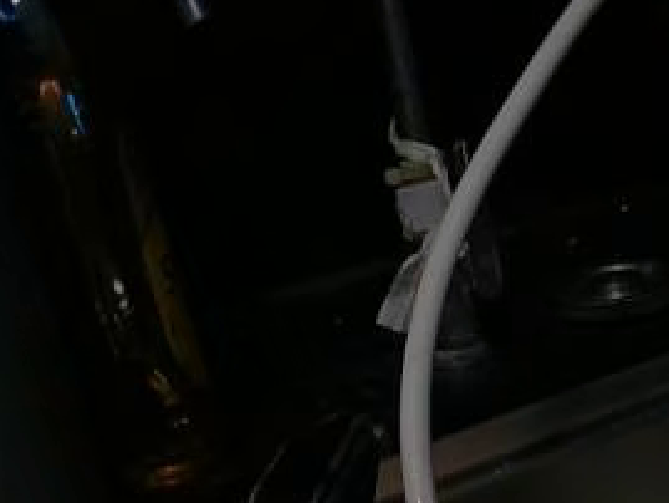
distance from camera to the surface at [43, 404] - 0.39 m
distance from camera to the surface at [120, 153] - 0.42 m
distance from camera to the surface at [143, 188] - 0.43 m
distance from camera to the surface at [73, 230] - 0.42 m
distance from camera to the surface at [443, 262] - 0.36 m
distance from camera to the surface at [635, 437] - 0.45 m
